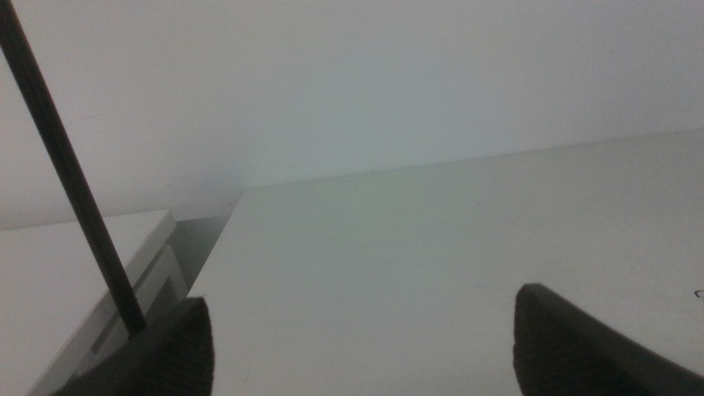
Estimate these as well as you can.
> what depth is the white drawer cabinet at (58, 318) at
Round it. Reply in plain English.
The depth is 45 centimeters.
